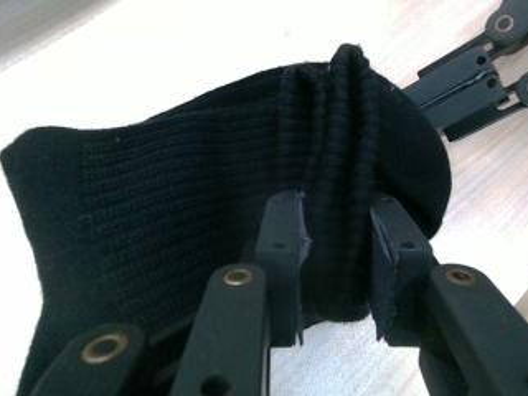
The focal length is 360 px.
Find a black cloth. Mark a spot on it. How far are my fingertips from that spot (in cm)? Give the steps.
Where the fingertips would meet: pixel (326, 221), depth ~ 11.4 cm
Black cloth: pixel (141, 195), depth ~ 8.5 cm
Forward = object depth - fingertip depth = 8.5 - 11.4 = -2.9 cm
Right of the fingertips ~ -4.6 cm
Down from the fingertips ~ -0.8 cm
Total distance = sqrt(forward**2 + right**2 + down**2) = sqrt((-2.9)**2 + (-4.6)**2 + (-0.8)**2) = 5.5 cm
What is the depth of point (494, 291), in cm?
6.4
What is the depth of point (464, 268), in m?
0.071
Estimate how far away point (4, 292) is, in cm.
10.7
